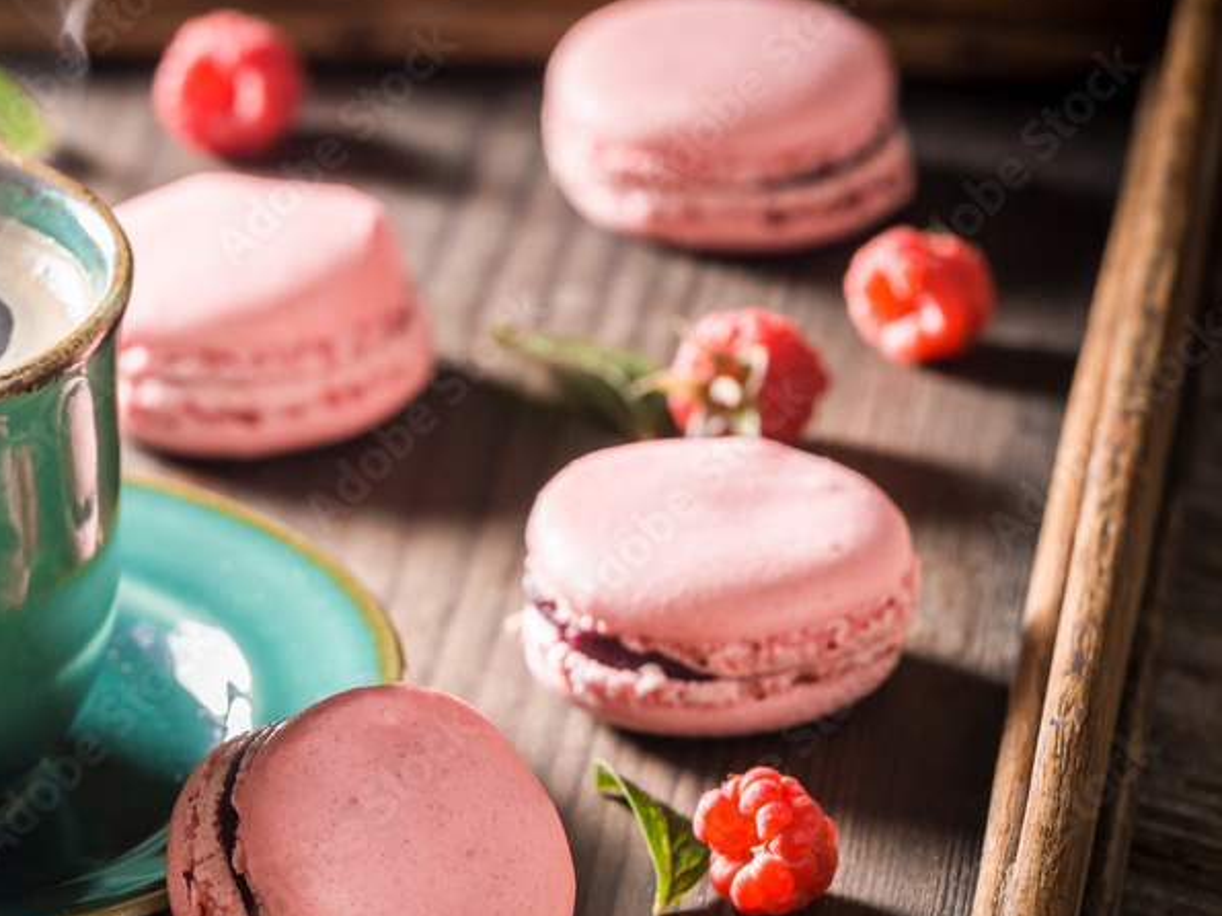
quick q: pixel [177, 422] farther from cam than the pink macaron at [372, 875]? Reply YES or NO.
YES.
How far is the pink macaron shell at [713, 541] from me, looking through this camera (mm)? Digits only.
405
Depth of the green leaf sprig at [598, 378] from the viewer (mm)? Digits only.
476
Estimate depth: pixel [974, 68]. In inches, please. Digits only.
22.0
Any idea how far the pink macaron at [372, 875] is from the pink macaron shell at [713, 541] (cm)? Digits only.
8.1
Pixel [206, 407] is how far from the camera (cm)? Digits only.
45.8
